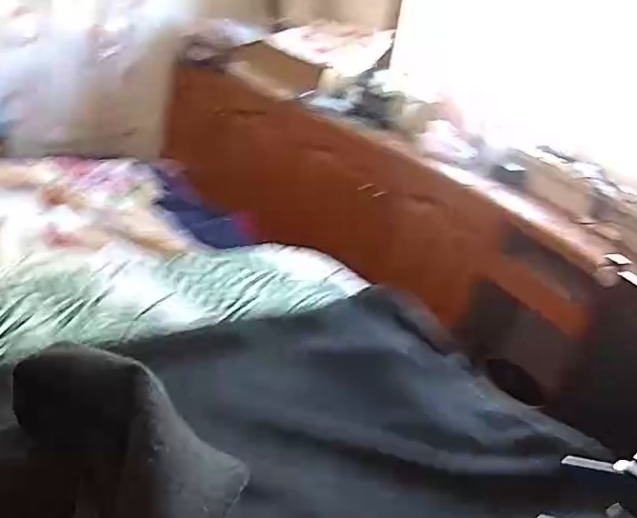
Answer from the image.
From this vantage point, how far off is the surface at (x=265, y=9)?
(a) 2.30 metres
(b) 1.13 metres
(a) 2.30 metres
Give me the depth of the surface at (x=398, y=129).
(a) 8.75 metres
(b) 1.86 metres
(c) 4.04 metres
(d) 18.97 metres
(b) 1.86 metres
What is the distance between the camera and the surface at (x=589, y=169)?
(a) 0.90 metres
(b) 1.61 metres
(c) 2.90 metres
(b) 1.61 metres
Does the camera see the surface at (x=605, y=243) at a greater distance than the surface at (x=272, y=368)?
(a) No
(b) Yes
(b) Yes
What's the depth to the surface at (x=459, y=422)?
(a) 0.41 metres
(b) 0.70 metres
(a) 0.41 metres
How far do you reckon the surface at (x=398, y=129) is from the surface at (x=589, y=169)?
(a) 0.26 metres
(b) 0.62 metres
(c) 0.96 metres
(d) 0.40 metres
(b) 0.62 metres
